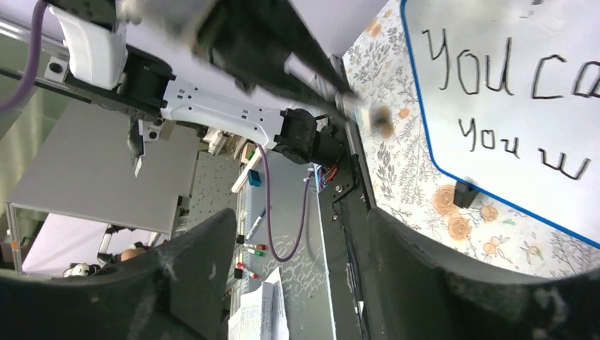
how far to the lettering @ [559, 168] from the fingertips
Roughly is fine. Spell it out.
Twenty-two centimetres
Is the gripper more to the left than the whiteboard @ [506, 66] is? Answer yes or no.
Yes
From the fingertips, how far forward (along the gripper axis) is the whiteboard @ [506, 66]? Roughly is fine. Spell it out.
Thirteen centimetres
